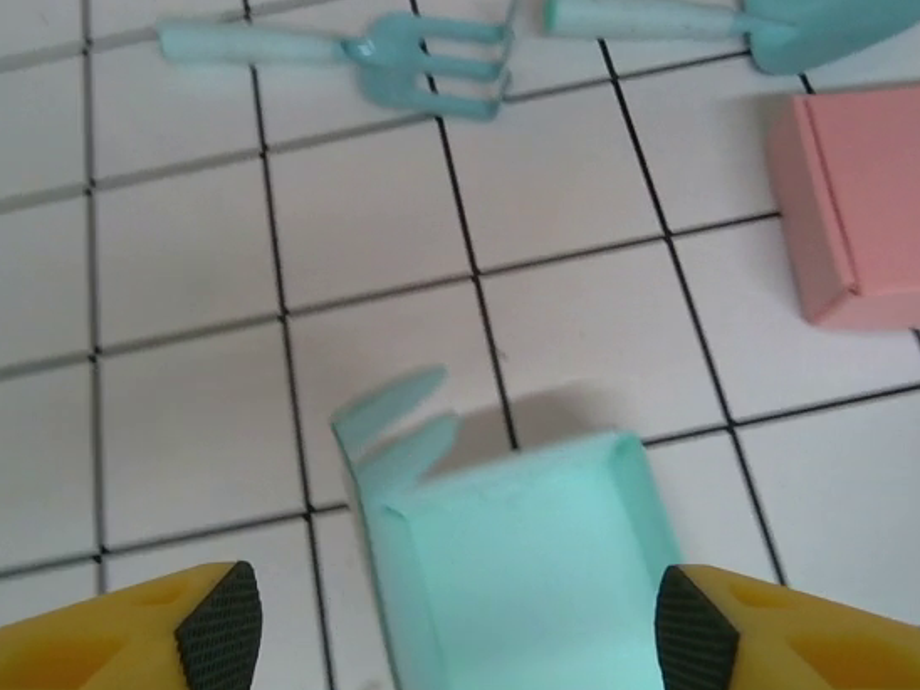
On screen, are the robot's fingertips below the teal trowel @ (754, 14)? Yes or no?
yes

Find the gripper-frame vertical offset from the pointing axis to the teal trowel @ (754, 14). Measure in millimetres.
up by 78 millimetres

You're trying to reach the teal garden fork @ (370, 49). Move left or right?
left

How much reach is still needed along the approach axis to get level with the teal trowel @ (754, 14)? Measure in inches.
~13.5 inches

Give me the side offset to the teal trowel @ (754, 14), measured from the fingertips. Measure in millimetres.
right by 166 millimetres

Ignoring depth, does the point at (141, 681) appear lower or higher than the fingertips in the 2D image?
lower

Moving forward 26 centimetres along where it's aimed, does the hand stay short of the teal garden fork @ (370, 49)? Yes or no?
yes

